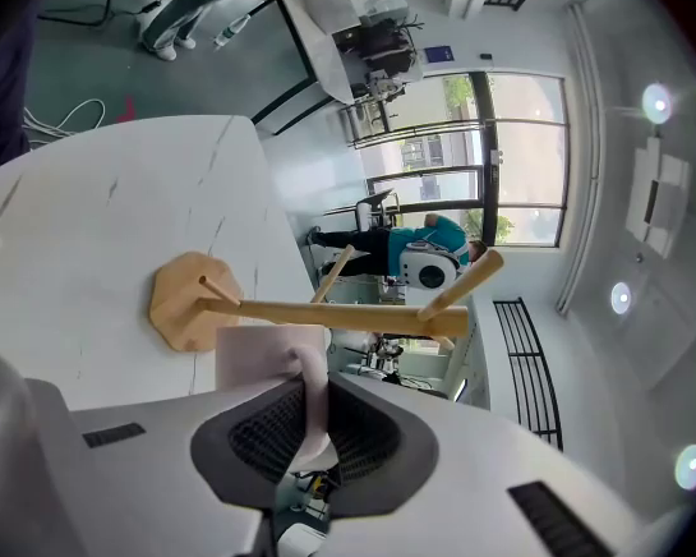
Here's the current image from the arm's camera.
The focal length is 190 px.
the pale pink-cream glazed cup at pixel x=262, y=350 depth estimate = 0.10 m
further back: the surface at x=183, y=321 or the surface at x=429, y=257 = the surface at x=429, y=257
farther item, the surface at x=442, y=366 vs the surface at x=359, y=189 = the surface at x=442, y=366
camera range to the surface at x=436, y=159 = 3.27 m
